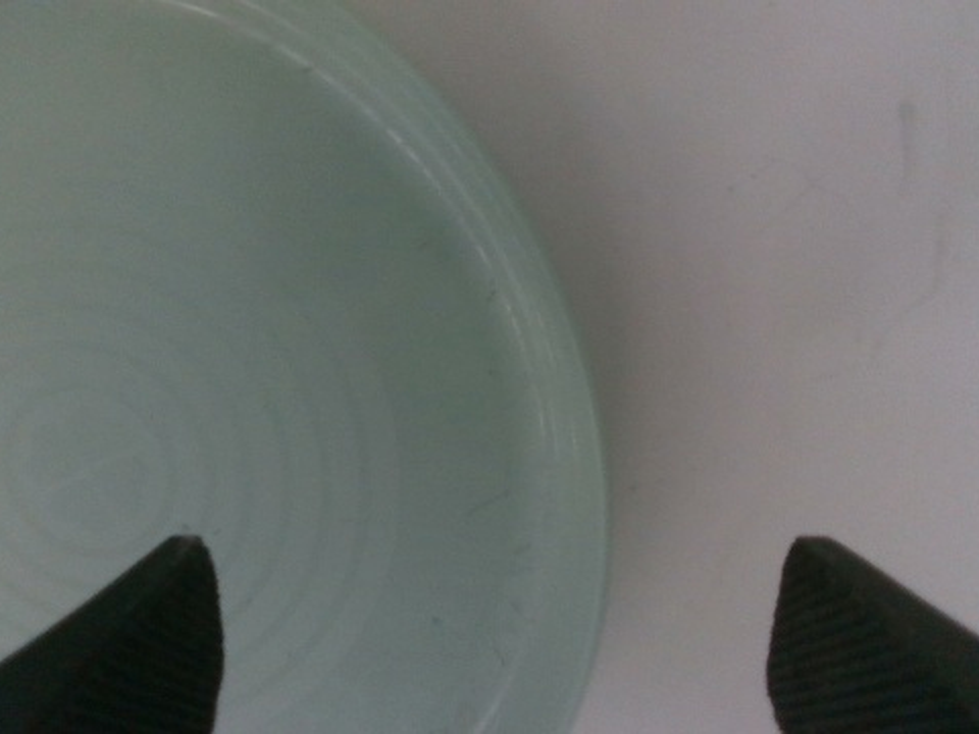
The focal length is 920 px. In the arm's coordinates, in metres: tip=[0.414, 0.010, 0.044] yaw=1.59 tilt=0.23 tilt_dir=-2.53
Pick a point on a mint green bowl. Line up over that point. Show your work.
Mint green bowl: pixel (178, 308)
Spot straight below the gripper: (503, 533)
Offset right in the picture ≈ -0.055 m
Offset up in the picture ≈ 0.036 m
Picture right, in the arm's axes = (cos(yaw), sin(yaw)) = (cos(1.59), sin(1.59)) = (-0.019, 1.000)
Picture up, in the arm's axes = (-sin(yaw), cos(yaw)) = (-1.000, -0.019)
Move = offset right * picture right + offset up * picture up = -0.055 * (-0.019, 1.000) + 0.036 * (-1.000, -0.019) = (-0.035, -0.056) m
Target = tip + move = (0.414, 0.010) + (-0.035, -0.056) = (0.379, -0.046) m
Length of the move = sqrt((-0.035)^2 + (-0.056)^2) = 0.066 m
Lined up to begin with (within 0.02 m)? 0.066 >= 0.02, so no
